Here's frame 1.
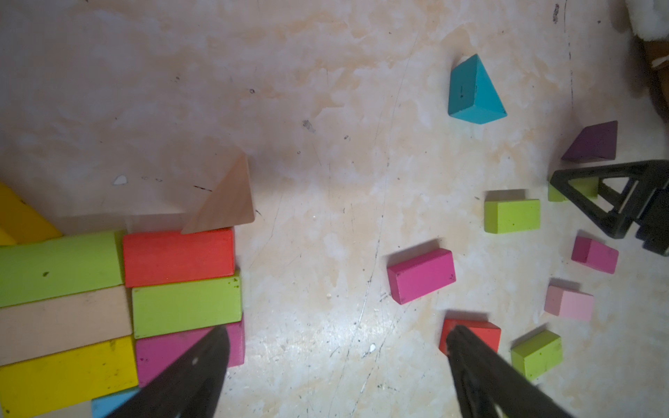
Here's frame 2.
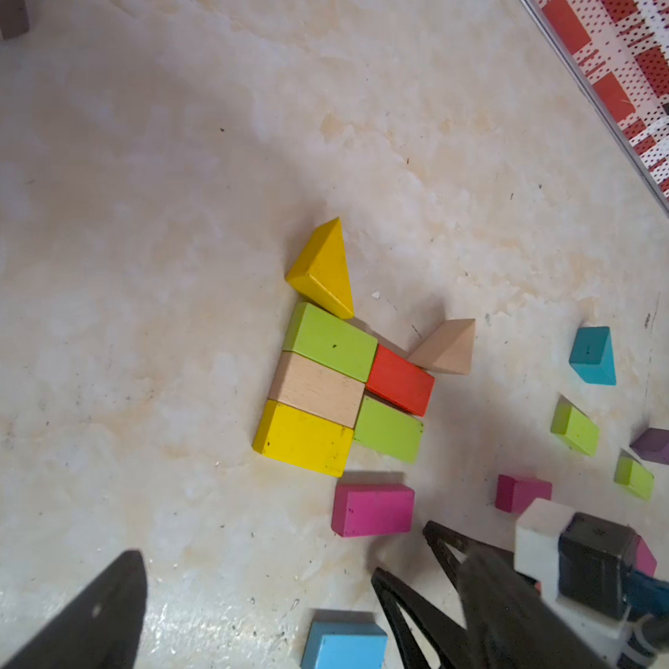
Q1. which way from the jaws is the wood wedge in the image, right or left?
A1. Right

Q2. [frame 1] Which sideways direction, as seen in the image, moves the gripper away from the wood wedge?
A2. Right

